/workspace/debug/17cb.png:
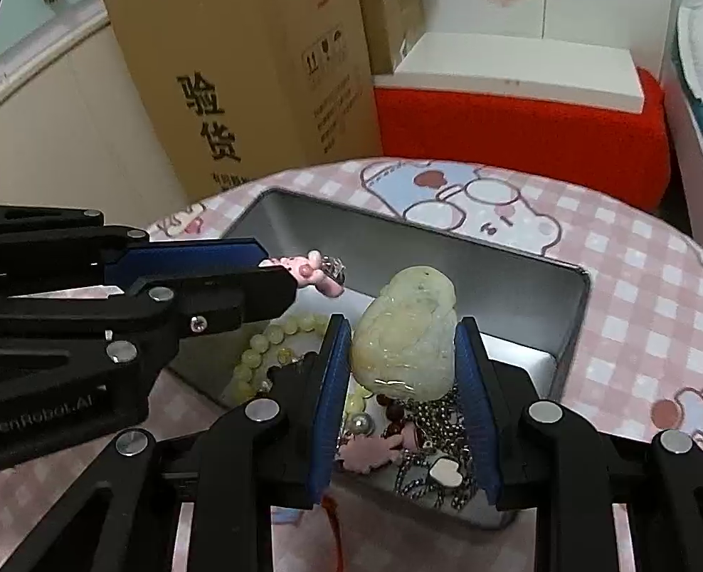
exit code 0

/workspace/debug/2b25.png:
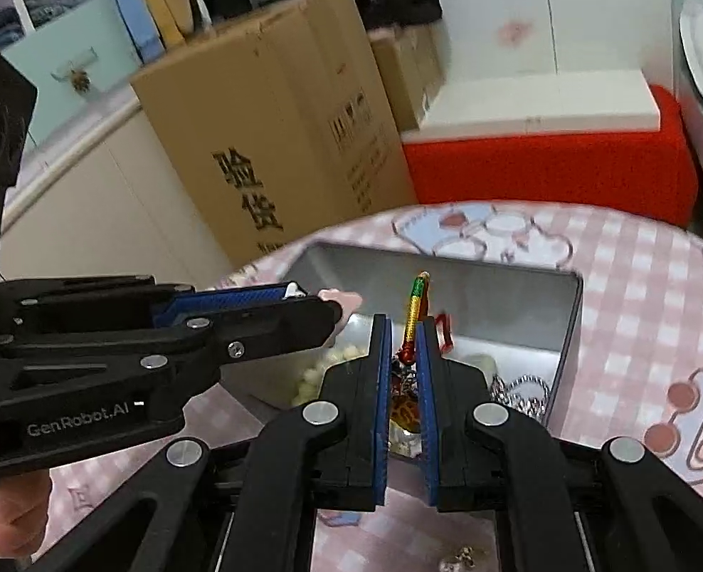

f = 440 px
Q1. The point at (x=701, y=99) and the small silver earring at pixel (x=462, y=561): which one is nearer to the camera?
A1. The small silver earring at pixel (x=462, y=561).

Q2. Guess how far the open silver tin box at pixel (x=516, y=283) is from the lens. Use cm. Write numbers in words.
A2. Eighteen centimetres.

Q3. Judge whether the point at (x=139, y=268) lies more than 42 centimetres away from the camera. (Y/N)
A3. Y.

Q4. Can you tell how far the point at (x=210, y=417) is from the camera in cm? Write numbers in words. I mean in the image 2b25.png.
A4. Twenty-six centimetres.

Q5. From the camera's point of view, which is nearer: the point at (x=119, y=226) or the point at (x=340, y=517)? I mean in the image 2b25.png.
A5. The point at (x=340, y=517).

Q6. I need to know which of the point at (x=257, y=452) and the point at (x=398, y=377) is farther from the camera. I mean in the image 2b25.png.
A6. The point at (x=398, y=377).

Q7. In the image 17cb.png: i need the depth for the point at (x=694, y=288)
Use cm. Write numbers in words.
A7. Nineteen centimetres.

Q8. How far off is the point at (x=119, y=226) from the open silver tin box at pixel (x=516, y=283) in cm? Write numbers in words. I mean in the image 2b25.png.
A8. Ninety-six centimetres.

